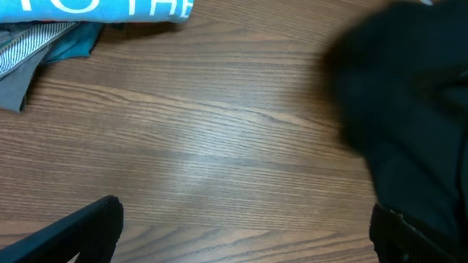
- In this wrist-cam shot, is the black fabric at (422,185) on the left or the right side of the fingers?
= right
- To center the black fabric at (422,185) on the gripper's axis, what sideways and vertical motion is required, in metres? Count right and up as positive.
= 0.263, -0.191
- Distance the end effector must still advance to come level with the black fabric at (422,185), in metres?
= 0.238
